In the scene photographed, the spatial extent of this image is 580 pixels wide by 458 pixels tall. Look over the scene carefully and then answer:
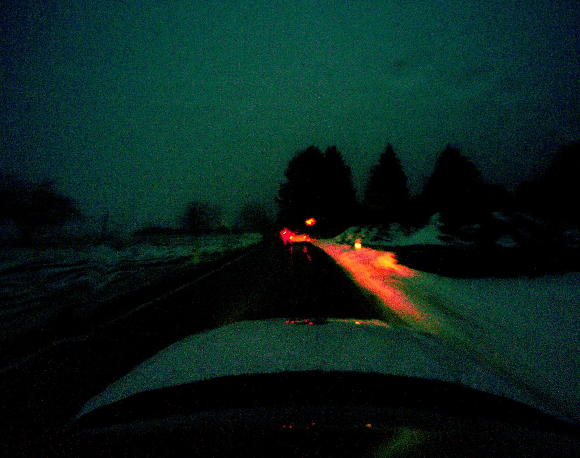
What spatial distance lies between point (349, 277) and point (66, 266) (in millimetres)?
11797

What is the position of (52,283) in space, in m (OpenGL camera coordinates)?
(-7.08, -1.60, -7.65)

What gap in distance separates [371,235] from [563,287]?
1374 centimetres

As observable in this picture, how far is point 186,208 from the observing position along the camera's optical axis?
32.1ft

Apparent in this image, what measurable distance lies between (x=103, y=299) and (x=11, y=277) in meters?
6.57

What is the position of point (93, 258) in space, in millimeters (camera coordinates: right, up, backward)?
(-10209, -1523, -13245)

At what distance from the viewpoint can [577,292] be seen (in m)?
5.74

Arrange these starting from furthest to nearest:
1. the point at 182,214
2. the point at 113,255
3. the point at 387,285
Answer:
the point at 113,255 > the point at 182,214 > the point at 387,285

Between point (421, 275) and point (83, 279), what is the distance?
35.1 ft

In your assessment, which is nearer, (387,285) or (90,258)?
(387,285)

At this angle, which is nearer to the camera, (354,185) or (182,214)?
(354,185)

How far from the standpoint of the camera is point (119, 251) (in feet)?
56.8

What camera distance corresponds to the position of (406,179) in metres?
26.2

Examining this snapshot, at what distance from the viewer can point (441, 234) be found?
37.6 feet

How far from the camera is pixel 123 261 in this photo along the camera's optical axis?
11912 mm

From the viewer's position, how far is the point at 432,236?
11.5 meters

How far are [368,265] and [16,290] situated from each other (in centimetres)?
949

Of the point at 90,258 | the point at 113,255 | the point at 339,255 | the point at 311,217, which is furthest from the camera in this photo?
the point at 311,217

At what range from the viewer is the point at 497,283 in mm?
6626

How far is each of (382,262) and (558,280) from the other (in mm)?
5482

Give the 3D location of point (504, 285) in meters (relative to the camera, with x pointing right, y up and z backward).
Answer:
(6.14, -1.59, -6.37)

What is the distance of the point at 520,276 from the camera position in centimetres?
724
